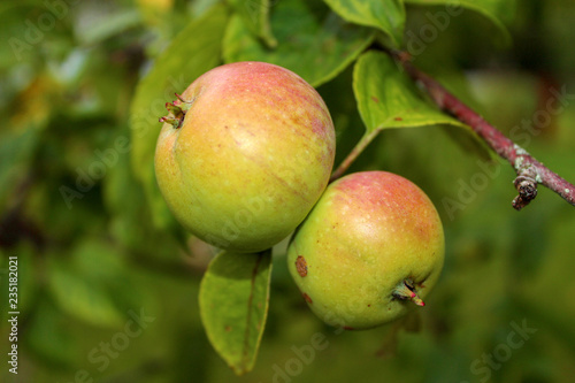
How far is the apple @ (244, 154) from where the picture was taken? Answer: The camera is separated from the apple @ (244, 154) by 10.0 inches.
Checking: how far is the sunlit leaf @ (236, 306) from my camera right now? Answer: The distance from the camera to the sunlit leaf @ (236, 306) comes out to 11.8 inches.
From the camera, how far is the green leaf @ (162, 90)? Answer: The green leaf @ (162, 90) appears at a camera distance of 13.8 inches.
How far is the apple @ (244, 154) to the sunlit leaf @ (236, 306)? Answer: A straight line from the apple @ (244, 154) to the sunlit leaf @ (236, 306) would be 2.8 inches long.
